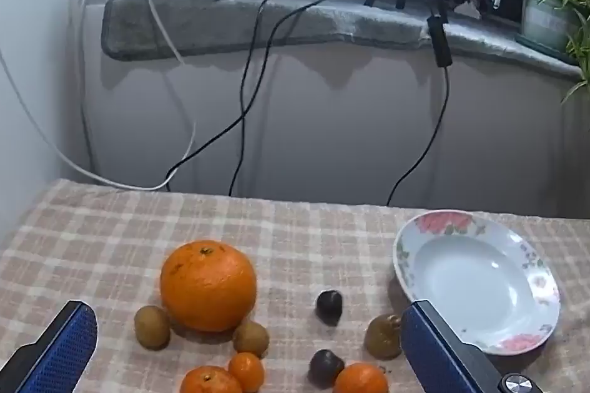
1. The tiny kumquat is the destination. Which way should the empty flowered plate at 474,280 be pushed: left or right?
left
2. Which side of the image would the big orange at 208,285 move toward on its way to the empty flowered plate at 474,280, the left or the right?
right
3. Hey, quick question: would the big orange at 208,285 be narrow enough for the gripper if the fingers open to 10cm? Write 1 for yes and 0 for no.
1
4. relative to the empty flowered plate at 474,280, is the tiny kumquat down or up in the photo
down
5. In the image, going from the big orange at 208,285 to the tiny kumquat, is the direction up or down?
down
